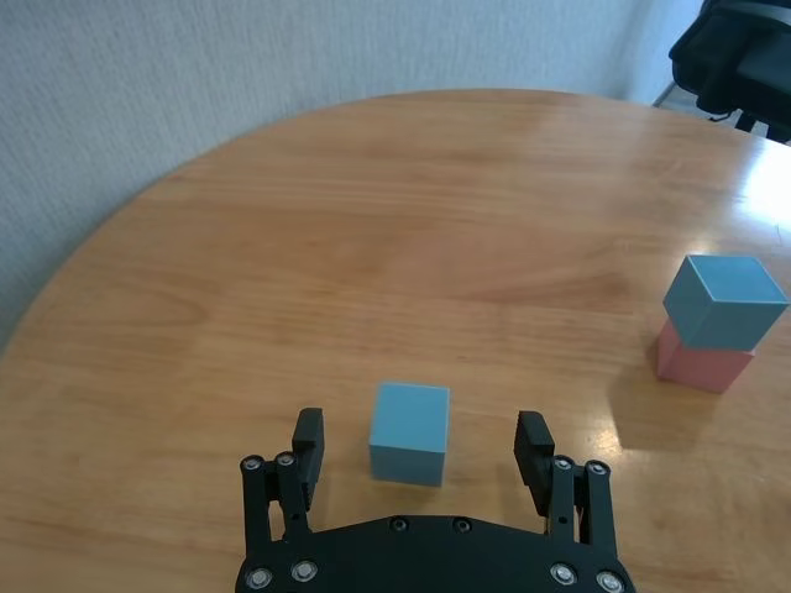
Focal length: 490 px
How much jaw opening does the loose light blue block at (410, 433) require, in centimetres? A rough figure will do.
3 cm
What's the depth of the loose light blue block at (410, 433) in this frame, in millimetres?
189 mm
